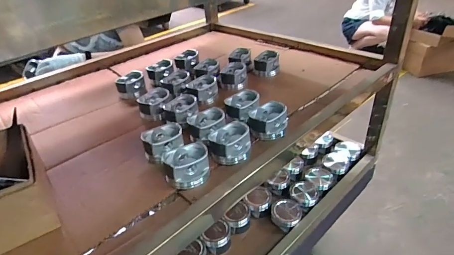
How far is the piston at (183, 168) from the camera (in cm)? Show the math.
Edges: (163, 165), (209, 165)
True size ≈ 8.0 cm
Size in pixels = 209 - 163 = 46 px
Focal length ≈ 300 px
Depth = focal length * true size / size in pixels = 300 * 8.0 / 46 = 52.2 cm
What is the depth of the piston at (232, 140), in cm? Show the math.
Edges: (232, 121), (232, 165)
True size ≈ 8.3 cm
Size in pixels = 165 - 121 = 44 px
Depth = focal length * true size / size in pixels = 300 * 8.3 / 44 = 56.6 cm
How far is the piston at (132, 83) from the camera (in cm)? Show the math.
Edges: (115, 85), (145, 85)
True size ≈ 8.2 cm
Size in pixels = 145 - 115 = 30 px
Depth = focal length * true size / size in pixels = 300 * 8.2 / 30 = 82.0 cm
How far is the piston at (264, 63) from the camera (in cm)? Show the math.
Edges: (266, 50), (266, 77)
True size ≈ 7.6 cm
Size in pixels = 77 - 50 = 27 px
Depth = focal length * true size / size in pixels = 300 * 7.6 / 27 = 84.4 cm
